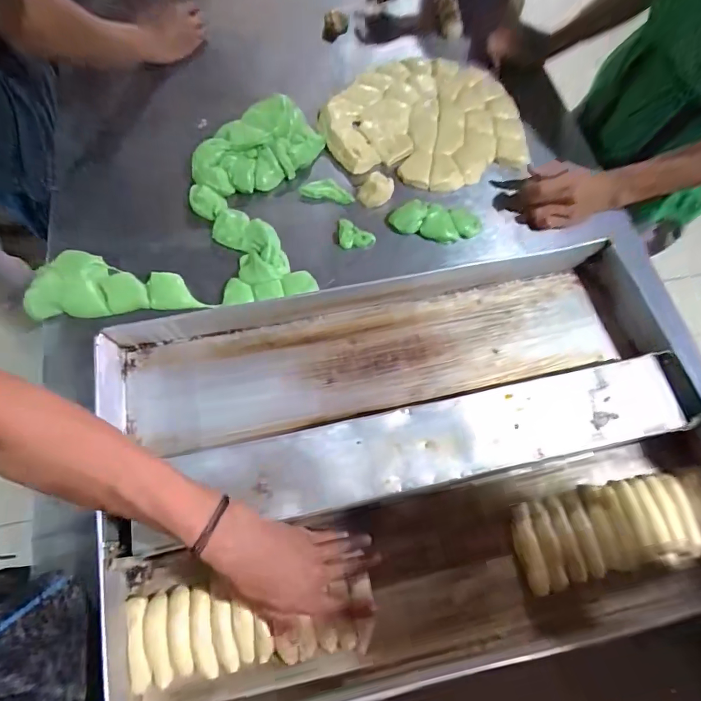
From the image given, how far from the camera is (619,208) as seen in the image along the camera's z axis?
68.7 centimetres

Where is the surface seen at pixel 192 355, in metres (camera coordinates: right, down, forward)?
(-0.218, 0.007, 0.599)

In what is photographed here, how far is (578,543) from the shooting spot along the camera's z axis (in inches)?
19.12

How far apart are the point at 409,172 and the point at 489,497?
0.51 metres

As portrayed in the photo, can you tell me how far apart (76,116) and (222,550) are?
0.72 m

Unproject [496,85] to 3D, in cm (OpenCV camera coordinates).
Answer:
(26.7, -48.6, 79.7)

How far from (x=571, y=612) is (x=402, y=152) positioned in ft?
2.28

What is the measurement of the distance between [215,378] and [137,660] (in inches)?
12.50

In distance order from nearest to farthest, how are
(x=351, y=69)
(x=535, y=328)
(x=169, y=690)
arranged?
(x=169, y=690) < (x=535, y=328) < (x=351, y=69)

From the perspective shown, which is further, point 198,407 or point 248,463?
point 198,407

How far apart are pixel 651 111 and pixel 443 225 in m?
0.47

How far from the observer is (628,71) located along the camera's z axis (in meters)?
0.81

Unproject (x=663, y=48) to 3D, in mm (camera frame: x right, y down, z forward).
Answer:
(528, -510, 733)

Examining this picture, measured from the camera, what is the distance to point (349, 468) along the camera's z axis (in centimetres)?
47.9

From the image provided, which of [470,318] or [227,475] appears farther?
[470,318]

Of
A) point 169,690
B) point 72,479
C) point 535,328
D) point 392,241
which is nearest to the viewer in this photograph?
point 72,479

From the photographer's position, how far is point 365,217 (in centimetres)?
70.2

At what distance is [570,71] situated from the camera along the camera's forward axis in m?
0.88

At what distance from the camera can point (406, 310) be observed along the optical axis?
2.066ft

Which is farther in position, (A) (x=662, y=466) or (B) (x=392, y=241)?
(B) (x=392, y=241)

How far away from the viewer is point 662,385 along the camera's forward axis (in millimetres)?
527

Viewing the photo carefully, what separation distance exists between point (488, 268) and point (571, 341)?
15.6cm

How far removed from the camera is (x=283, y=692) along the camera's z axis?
0.46m
